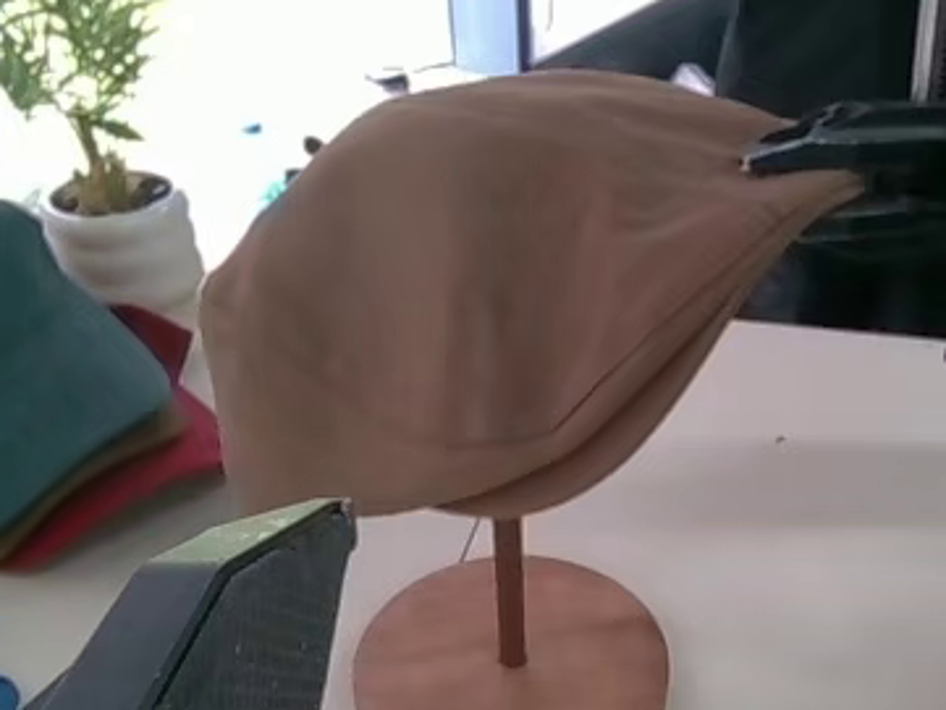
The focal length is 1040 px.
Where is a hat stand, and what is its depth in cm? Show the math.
Pixel: (512, 674)
Edge pixels: (355, 683), (666, 683)
Size in the image = 666 - 355 = 311 px
Actual size ≈ 13.6 cm
Depth = focal length × actual size / size in the image = 1040 × 13.6 / 311 = 45.5 cm
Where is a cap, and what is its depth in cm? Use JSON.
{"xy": [496, 271], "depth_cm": 30.6}
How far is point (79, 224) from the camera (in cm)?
68.7
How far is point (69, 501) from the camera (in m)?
0.523
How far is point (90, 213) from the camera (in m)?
0.705
